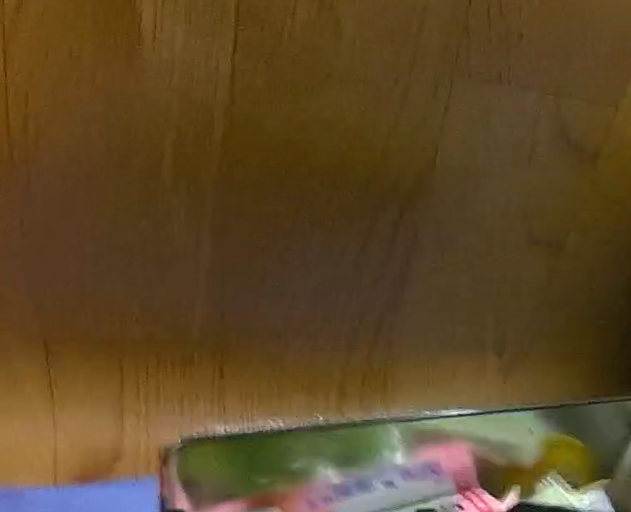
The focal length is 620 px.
Q1. If you stretched a string from point (196, 55) straight to point (312, 168), how long would it be?
(1) 67 millimetres
(2) 124 millimetres
(3) 231 millimetres
(4) 36 millimetres
A1. 1

Q2. Which is nearer in depth, point (77, 191) or point (539, 350)?
(1) point (539, 350)
(2) point (77, 191)
A2. 2

Q3. depth of point (196, 55) relative to point (185, 466), how much more
(1) 24 millimetres
(2) 39 millimetres
A3. 2

Q4. Point (312, 168) is how far from the camera?
(1) 913 millimetres
(2) 482 millimetres
(3) 255 millimetres
A4. 3

